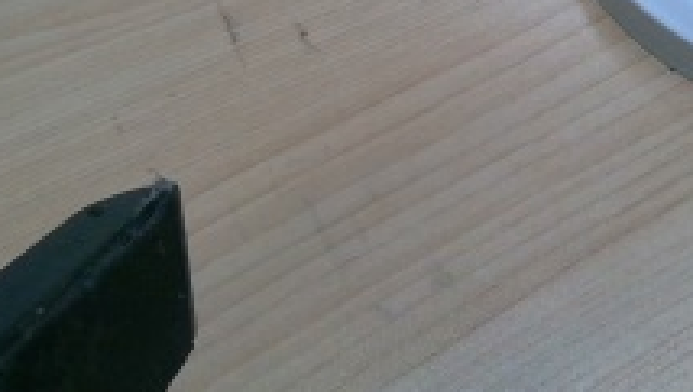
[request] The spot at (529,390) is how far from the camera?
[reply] 15 centimetres.
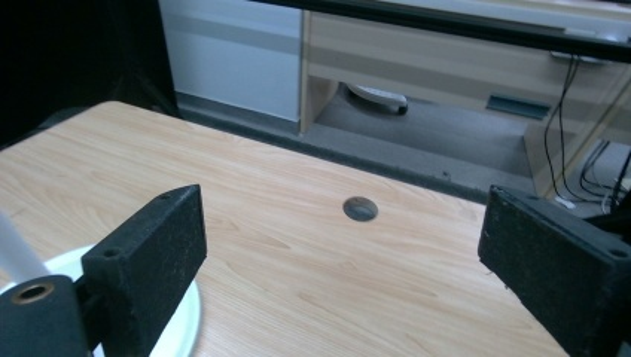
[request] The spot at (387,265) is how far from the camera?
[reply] 39 centimetres.
